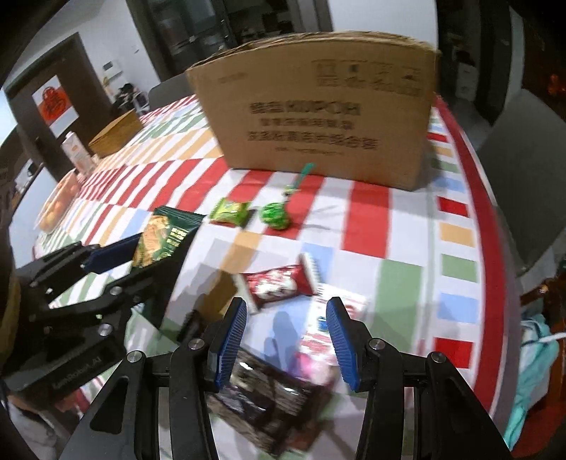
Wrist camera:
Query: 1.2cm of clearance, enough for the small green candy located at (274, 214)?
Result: No
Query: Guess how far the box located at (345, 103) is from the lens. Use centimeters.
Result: 14.7cm
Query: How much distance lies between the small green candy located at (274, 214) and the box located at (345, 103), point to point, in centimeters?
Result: 11.6cm
